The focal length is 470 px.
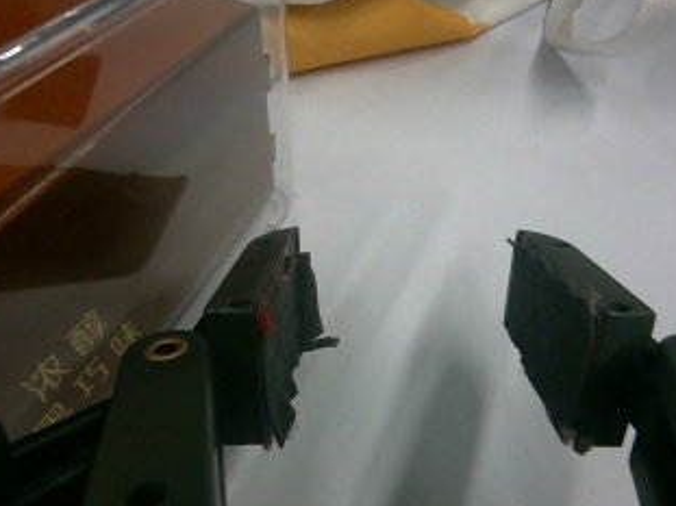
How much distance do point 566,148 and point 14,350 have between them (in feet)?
0.553

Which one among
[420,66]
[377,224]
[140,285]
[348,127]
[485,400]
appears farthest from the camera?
[420,66]

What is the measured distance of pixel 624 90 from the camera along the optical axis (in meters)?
0.188

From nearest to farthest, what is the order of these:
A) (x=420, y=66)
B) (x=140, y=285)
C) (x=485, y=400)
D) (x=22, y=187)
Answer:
(x=22, y=187), (x=140, y=285), (x=485, y=400), (x=420, y=66)

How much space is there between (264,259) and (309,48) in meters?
0.110

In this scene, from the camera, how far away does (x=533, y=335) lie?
0.083 m

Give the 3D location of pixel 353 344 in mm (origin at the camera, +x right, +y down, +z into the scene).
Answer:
(4, 23, 120)

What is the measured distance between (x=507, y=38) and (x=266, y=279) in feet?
0.601

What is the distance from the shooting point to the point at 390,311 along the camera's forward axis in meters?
0.125

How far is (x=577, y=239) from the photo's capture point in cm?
14.2

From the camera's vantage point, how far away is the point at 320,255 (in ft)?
0.438

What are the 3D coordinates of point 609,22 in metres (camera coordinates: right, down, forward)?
(0.130, -0.110, 0.218)

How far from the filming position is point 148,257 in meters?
0.091

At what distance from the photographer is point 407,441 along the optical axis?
0.107 meters

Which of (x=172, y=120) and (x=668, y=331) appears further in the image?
(x=668, y=331)

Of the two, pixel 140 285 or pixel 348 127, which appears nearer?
pixel 140 285

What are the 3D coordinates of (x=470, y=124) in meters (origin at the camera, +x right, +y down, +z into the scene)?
(0.049, -0.047, 0.170)

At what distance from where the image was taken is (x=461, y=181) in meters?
0.154

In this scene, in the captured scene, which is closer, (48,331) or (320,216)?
(48,331)

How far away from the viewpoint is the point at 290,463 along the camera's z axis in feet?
0.338

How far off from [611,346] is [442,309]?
0.205 ft

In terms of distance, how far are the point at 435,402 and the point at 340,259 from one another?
0.046m

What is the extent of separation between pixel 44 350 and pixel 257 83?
66 millimetres
